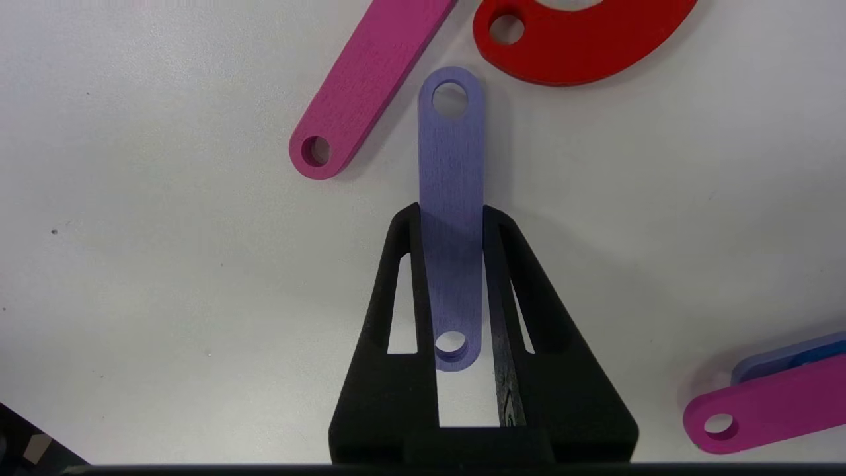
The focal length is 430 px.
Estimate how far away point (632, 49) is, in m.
0.110
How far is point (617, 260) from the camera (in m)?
0.130
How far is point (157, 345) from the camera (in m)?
0.157
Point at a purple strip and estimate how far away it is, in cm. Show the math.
Pixel: (451, 152)
Opposite edges: (451, 67), (451, 371)
Span in the image = 371 - 67 = 304 px
Physical span ≈ 8.8 cm
Depth = focal length × physical span / span in the image = 430 × 8.8 / 304 = 12.4 cm
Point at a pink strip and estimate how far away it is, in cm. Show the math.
Pixel: (367, 80)
Opposite edges: (337, 59), (393, 96)
Span in the image = √((393 - 337)² + (96 - 59)²) = 67 px
Physical span ≈ 1.9 cm
Depth = focal length × physical span / span in the image = 430 × 1.9 / 67 = 12.2 cm
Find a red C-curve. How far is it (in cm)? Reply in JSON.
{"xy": [582, 45], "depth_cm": 11.2}
